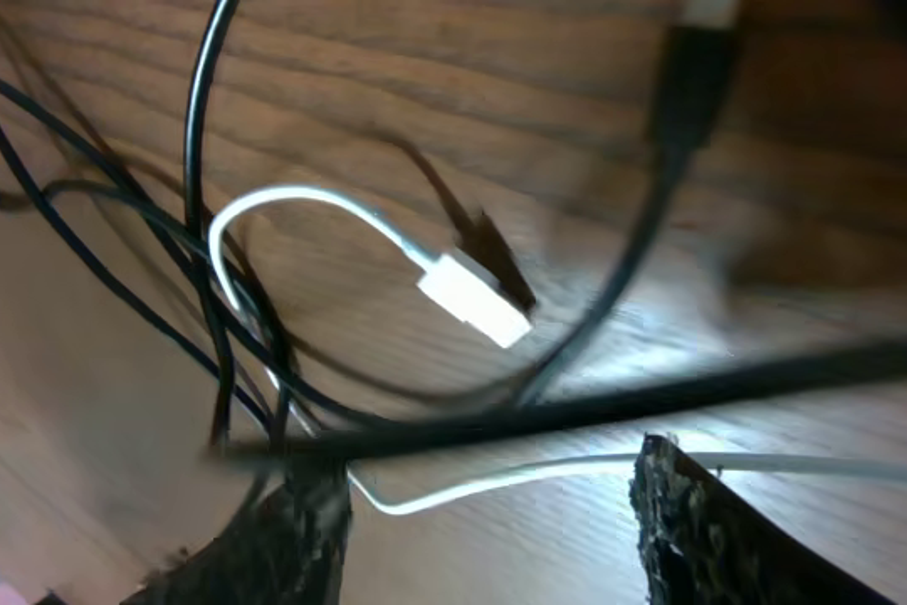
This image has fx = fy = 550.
Operator: Need to know how long the white plug seen at column 457, row 283 is before moving on. (in m)
Robot: 0.028
Operator: Can you estimate how wide the white plug seen at column 457, row 283 actually is in m?
Robot: 0.013
Operator: Depth of the white plug seen at column 457, row 283 from the viewer in m?
Robot: 0.130
